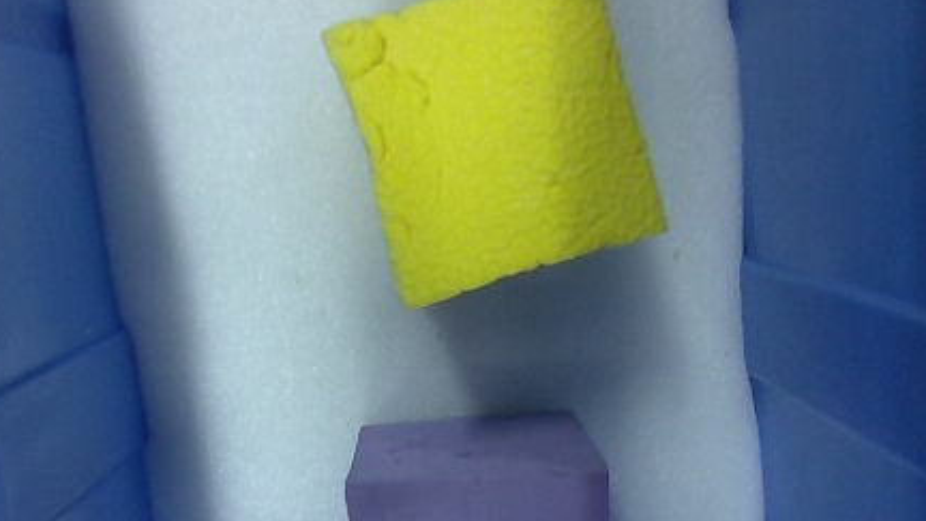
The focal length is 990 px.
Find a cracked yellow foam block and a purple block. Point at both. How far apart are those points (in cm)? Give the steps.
Cracked yellow foam block: pixel (489, 99), depth ~ 19.6 cm
Purple block: pixel (476, 515), depth ~ 21.7 cm
Offset in the image plane ~ 8.5 cm
Depth offset = 21.7 - 19.6 = 2.1 cm
Distance = sqrt(offset in the image plane**2 + depth offset**2) = sqrt(8.5**2 + 2.1**2) = 8.8 cm
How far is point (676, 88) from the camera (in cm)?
25.9
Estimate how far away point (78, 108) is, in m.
0.254
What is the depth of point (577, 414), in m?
0.274
